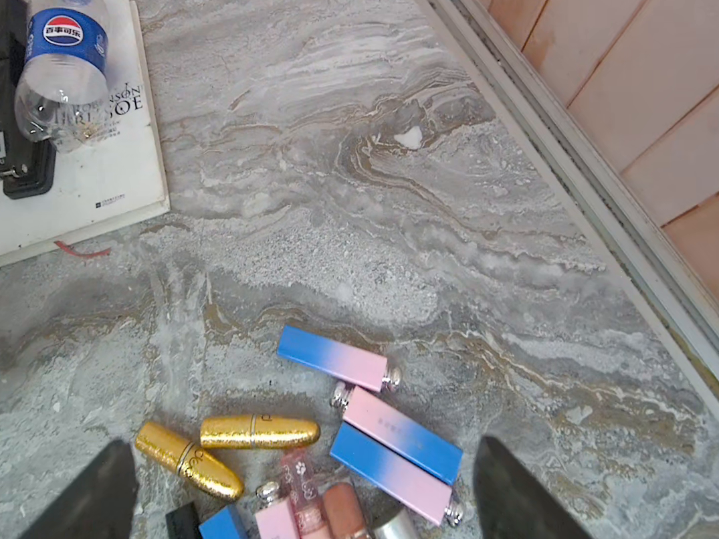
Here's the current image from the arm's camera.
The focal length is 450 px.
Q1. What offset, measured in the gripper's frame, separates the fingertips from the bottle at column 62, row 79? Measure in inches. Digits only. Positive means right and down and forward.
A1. -7.0, -0.9, 10.4

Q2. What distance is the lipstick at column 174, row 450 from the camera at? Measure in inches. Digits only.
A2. 11.0

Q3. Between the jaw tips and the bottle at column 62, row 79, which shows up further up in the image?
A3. the bottle at column 62, row 79

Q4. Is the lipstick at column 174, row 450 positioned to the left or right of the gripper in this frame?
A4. left

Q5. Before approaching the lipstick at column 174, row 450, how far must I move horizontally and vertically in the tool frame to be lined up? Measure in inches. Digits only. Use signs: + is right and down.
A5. -3.3, 6.4

